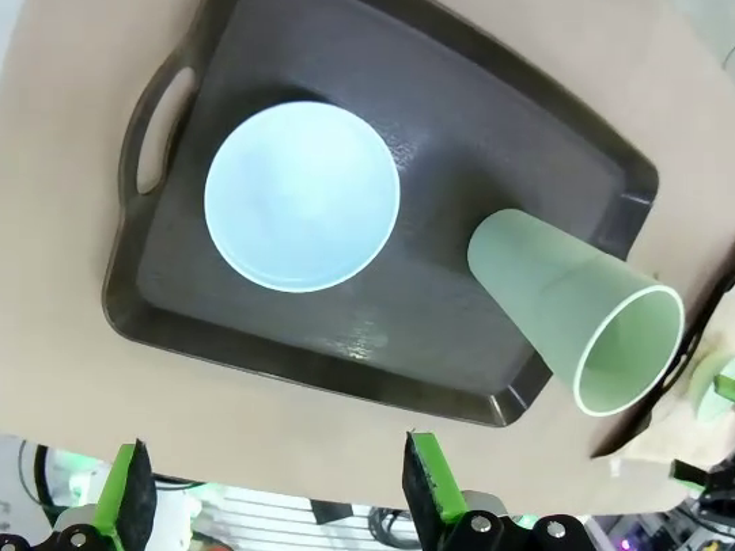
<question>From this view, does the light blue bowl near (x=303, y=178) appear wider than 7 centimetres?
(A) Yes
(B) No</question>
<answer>(A) Yes</answer>
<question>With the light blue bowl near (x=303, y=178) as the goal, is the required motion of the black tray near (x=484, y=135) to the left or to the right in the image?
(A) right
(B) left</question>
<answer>(B) left</answer>
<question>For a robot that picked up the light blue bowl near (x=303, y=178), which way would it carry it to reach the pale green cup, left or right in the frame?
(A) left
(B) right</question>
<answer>(B) right</answer>
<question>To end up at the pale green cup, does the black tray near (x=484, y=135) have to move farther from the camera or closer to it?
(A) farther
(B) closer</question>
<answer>(B) closer</answer>
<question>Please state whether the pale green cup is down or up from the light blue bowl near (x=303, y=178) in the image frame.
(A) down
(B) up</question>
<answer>(A) down</answer>
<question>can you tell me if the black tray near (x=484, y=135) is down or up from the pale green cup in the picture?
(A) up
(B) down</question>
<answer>(A) up</answer>
